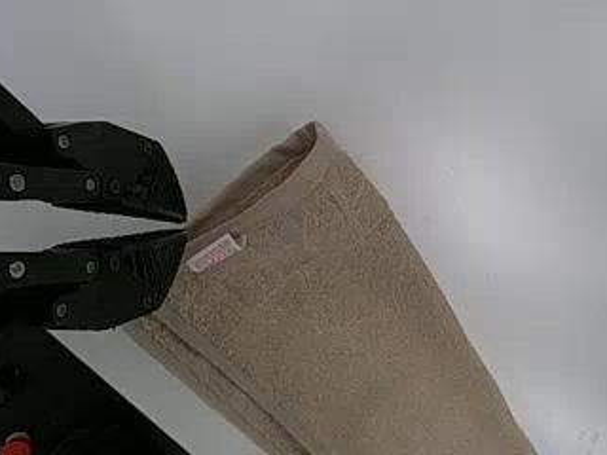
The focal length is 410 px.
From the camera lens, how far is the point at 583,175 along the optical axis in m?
0.388

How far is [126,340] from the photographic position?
0.236 meters

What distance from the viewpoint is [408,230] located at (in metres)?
0.307

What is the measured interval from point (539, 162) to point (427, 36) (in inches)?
6.41

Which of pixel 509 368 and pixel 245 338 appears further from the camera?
pixel 509 368

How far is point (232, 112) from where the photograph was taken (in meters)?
0.238

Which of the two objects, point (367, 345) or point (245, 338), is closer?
point (245, 338)

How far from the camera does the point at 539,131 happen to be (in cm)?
35.0

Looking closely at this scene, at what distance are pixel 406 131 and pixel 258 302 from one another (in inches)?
6.18

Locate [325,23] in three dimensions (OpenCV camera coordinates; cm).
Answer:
(1.4, -12.6, 25.1)

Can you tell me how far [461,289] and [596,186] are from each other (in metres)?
0.198

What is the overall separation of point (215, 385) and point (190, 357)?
0.026 m

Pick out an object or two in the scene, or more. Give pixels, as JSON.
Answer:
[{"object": "small pale fabric tag", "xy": [213, 253]}]

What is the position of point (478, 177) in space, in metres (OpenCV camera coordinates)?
(0.143, -0.041, 0.328)

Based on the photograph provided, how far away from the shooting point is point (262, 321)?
0.858 feet

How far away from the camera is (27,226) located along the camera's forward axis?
207mm

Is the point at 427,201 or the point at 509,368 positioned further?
the point at 509,368

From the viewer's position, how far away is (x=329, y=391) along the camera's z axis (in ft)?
0.953
